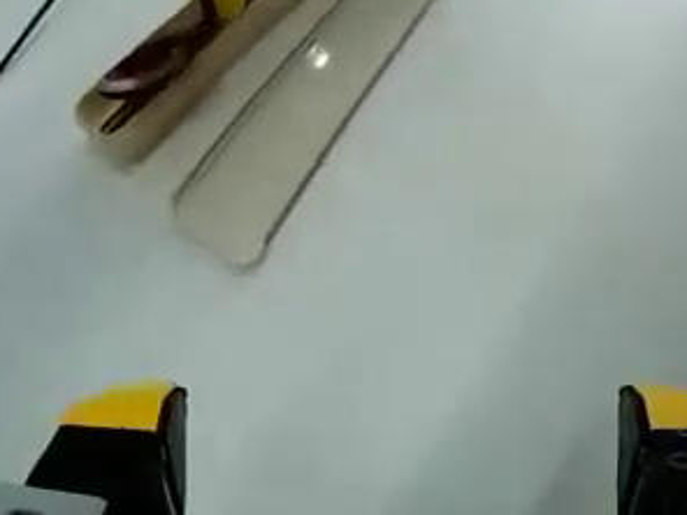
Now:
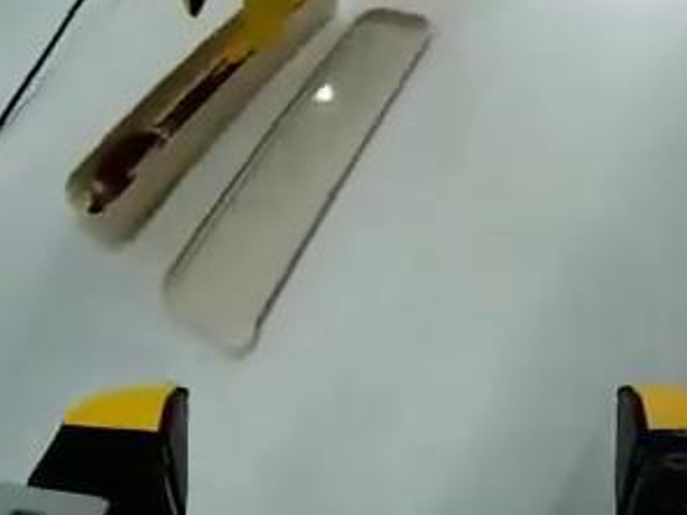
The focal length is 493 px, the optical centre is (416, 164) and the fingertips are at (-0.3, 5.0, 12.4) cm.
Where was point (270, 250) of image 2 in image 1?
[280, 173]
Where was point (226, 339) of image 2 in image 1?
[233, 257]
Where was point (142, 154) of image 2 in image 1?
[153, 81]
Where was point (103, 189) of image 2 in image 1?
[113, 113]
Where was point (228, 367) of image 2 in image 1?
[236, 283]
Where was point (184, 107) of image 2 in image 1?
[192, 44]
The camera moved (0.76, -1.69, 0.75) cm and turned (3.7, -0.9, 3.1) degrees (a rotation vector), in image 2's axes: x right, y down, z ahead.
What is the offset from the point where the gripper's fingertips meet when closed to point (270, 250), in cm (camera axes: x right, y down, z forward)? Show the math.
Same point in image 1: (280, 173)
Lens distortion: small
Without the rotation = (280, 173) rotated by (-3.7, 0.9, -3.1) degrees = (289, 212)
Disparity in y = 212 - 250 = -38 px
Pixels from centre = 212 - 164 = 48 px
Depth = (focal length * move down - pixels from centre * move ahead) / disparity = (493 * (-1.69) - 48 * 0.75) / (-38) = (-833.17 - 36) / (-38) = -869.17 / (-38) = 22.9 cm
Right of the camera: about -7.1 cm
Down from the camera: about 4.2 cm
From the fingertips = (right, down, depth) - fingertips = (-7.1, 4.2, 22.9) - (-0.3, 5.0, 12.4) = (-6.8, -0.8, 10.5) cm
Between the fingers? no
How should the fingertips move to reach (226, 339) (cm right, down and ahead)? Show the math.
Same point in image 1: (233, 257)
Lens distortion: too large to triangulate
Depth by eye: about 19.6 cm
Right of the camera: about -8.4 cm
Down from the camera: about 7.7 cm
From the fingertips = (right, down, depth) - fingertips = (-8.4, 7.7, 19.6) - (-0.3, 5.0, 12.4) = (-8.1, 2.7, 7.2) cm
Between the fingers? no
